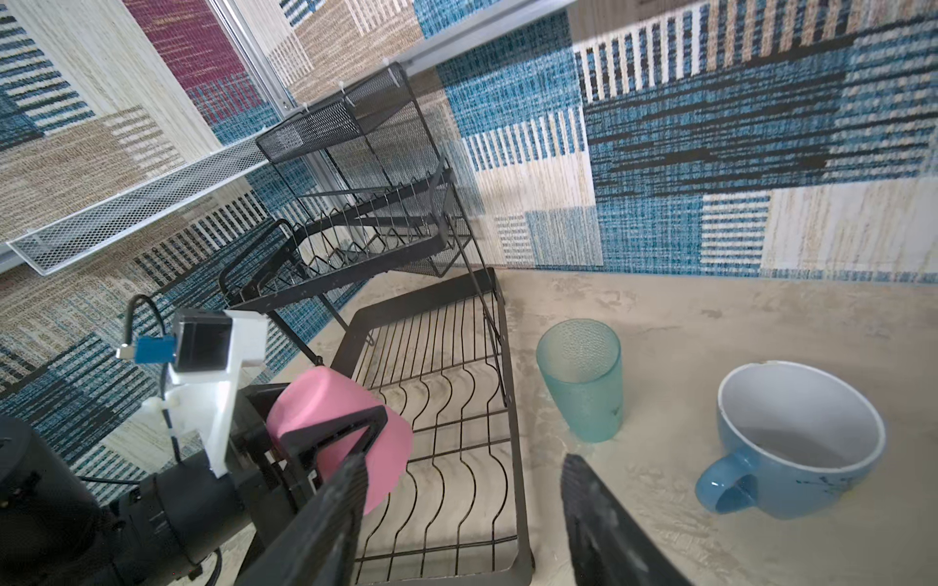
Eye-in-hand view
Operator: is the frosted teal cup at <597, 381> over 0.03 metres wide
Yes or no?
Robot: yes
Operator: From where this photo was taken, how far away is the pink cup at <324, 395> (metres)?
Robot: 0.243
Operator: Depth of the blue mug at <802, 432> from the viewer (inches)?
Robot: 10.7
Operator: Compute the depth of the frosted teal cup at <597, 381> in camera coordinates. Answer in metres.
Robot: 0.294
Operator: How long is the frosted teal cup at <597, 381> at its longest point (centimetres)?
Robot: 12.4
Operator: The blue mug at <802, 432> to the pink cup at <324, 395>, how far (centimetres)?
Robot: 38.6
